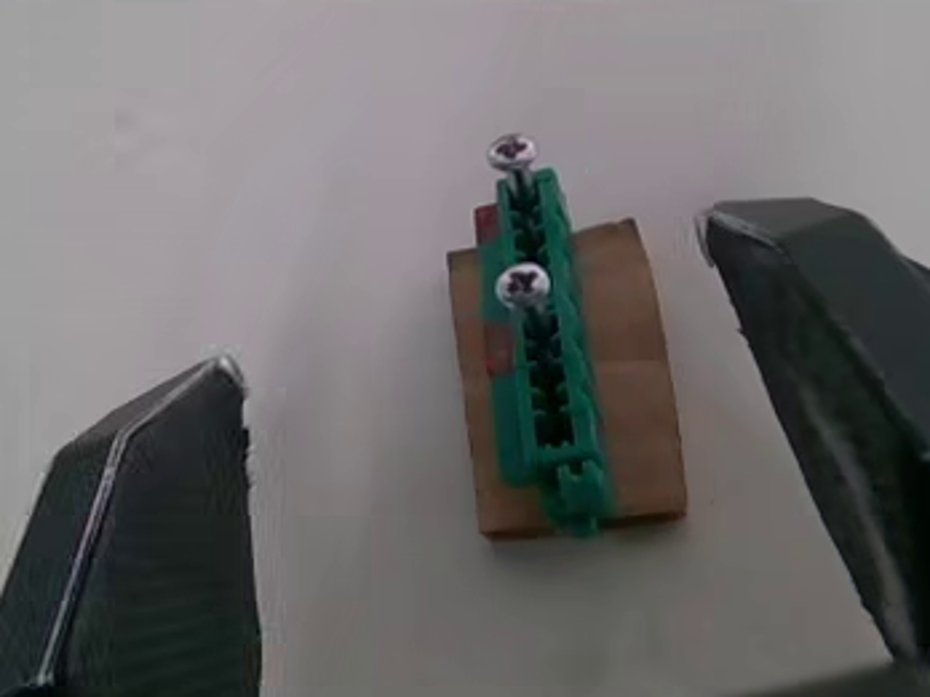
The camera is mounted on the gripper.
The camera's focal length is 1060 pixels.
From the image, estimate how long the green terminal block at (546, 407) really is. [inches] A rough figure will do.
about 2 in
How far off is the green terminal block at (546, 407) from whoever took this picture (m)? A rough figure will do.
about 0.11 m
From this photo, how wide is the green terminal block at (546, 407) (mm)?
about 11 mm
